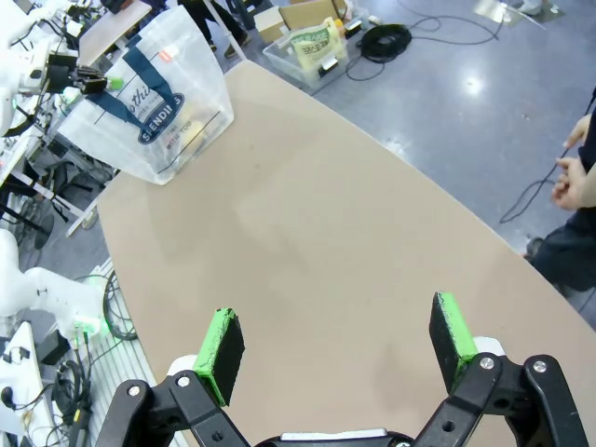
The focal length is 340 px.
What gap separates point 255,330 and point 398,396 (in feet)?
0.785

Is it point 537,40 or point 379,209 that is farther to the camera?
point 537,40

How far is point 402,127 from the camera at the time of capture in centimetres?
180.5

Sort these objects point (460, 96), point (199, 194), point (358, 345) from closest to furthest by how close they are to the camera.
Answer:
point (358, 345)
point (199, 194)
point (460, 96)

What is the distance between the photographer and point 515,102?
165.8 cm

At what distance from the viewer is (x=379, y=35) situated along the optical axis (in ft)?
7.125

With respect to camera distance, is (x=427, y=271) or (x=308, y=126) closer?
(x=427, y=271)

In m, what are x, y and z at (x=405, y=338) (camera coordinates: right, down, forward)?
(0.145, 0.152, 0.445)

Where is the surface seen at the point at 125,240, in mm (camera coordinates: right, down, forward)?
(-408, 23, 705)

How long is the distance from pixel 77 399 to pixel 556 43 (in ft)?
10.440

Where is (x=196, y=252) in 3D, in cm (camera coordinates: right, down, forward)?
(-20.3, 4.3, 62.8)

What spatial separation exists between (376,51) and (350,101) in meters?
0.529

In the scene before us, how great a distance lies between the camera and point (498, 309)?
420 millimetres

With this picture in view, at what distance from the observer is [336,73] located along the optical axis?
7.220 ft

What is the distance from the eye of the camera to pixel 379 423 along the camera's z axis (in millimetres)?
397

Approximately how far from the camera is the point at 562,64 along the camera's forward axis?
1.645 metres

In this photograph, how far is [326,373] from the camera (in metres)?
0.453

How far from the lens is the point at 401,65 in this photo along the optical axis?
206.3 centimetres

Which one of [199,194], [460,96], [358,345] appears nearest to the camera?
[358,345]

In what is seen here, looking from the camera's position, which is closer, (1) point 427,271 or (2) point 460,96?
(1) point 427,271

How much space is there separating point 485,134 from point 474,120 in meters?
0.119

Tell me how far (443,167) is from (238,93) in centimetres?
116.7

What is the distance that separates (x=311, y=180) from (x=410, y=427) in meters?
0.456
